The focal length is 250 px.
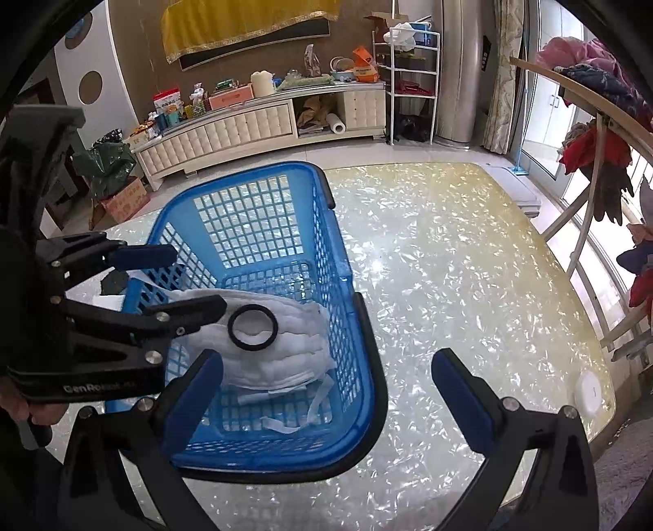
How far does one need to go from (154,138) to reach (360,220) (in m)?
1.58

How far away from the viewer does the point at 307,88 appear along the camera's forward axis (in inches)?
44.48

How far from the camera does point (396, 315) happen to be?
0.877 ft

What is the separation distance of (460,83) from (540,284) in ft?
5.05

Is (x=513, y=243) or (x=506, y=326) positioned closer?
(x=506, y=326)

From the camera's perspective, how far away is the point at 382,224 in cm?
35.6

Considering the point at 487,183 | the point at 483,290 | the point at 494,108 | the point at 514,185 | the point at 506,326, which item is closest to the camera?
the point at 506,326

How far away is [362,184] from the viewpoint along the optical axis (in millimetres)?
423

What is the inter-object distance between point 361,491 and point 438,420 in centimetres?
9.9

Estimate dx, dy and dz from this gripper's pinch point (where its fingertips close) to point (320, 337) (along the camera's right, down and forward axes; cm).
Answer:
(-0.8, 2.2, 11.5)

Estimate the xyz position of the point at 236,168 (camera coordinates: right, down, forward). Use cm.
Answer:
(-57.8, -68.8, 139.0)

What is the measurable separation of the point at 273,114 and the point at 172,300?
4.724ft

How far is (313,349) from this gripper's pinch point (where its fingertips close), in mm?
111

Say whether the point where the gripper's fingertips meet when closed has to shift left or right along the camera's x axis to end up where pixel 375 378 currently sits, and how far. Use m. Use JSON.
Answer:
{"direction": "right", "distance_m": 0.020}

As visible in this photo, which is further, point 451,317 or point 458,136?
point 458,136

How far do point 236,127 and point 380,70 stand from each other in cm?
94.4

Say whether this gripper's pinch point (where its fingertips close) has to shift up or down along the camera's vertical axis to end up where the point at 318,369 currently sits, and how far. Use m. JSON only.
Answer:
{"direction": "down", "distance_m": 0.048}

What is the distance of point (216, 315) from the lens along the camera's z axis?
13.4cm

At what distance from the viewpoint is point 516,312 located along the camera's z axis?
24.5 centimetres

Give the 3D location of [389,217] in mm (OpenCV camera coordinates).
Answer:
(92, -90, 362)

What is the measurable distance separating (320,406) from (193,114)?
5.289 feet

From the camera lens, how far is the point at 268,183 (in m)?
0.24

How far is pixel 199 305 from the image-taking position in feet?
0.40

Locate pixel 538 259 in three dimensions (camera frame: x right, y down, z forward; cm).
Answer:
(32.8, -2.9, 28.6)

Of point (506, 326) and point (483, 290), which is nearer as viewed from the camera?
point (506, 326)

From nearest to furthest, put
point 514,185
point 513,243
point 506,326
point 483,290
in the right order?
1. point 506,326
2. point 483,290
3. point 513,243
4. point 514,185

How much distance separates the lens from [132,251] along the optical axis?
137mm
